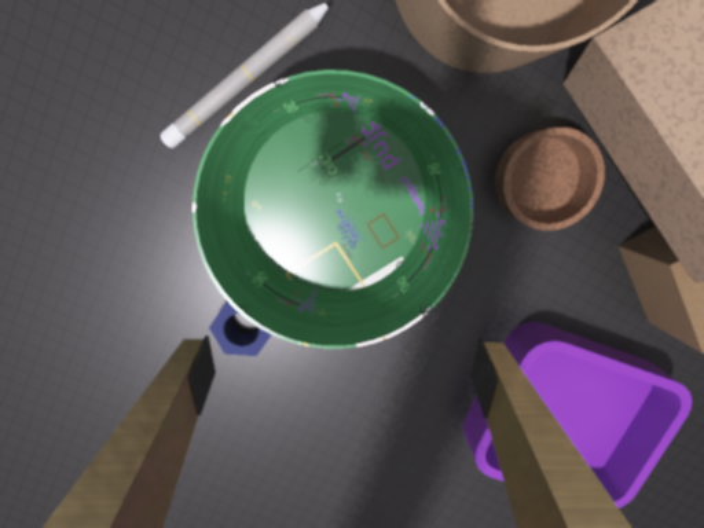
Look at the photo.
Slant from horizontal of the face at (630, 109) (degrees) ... 90°
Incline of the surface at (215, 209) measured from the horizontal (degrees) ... 77°
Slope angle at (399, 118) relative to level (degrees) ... 73°
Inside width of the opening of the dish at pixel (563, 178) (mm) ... 46 millimeters
